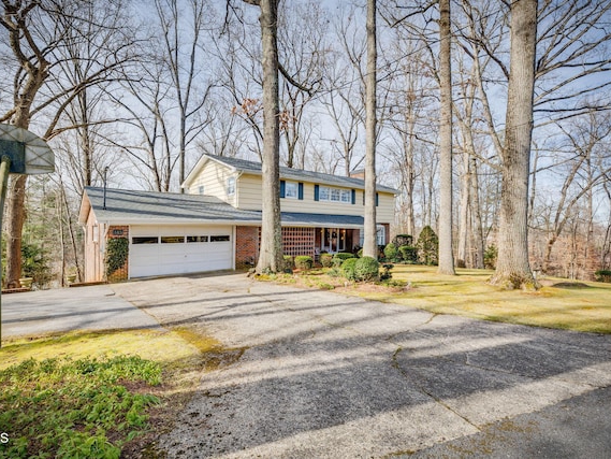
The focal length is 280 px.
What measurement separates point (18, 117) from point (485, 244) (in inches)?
1331

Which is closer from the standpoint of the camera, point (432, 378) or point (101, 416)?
point (101, 416)

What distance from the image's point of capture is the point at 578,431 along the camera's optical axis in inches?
92.0

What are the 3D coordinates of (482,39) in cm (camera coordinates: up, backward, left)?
(663, -1006, -614)

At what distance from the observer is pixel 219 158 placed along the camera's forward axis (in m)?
16.0

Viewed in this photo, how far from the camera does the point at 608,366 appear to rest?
3.58 metres

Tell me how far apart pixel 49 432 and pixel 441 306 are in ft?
21.4

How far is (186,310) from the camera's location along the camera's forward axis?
5958 mm

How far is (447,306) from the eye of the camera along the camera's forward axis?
634 cm

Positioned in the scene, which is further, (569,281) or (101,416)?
(569,281)

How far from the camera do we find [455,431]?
2.29 metres

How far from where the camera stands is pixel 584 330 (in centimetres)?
485

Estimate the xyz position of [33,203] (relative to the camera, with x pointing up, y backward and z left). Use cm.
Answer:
(187, -1963, 1972)

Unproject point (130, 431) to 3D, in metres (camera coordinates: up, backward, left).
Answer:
(-1.60, -2.18, 1.39)

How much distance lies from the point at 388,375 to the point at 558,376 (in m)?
1.92

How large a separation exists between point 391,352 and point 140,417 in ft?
9.87

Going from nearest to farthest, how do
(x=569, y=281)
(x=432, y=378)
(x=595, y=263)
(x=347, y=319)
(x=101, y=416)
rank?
(x=101, y=416)
(x=432, y=378)
(x=347, y=319)
(x=569, y=281)
(x=595, y=263)

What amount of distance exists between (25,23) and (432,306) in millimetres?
15461

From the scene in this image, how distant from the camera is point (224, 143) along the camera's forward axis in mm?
25861

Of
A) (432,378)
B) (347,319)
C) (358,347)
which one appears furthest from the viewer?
(347,319)

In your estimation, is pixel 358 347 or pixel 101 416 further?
pixel 358 347

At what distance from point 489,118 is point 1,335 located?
657 inches

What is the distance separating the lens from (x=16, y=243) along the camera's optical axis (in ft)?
34.5
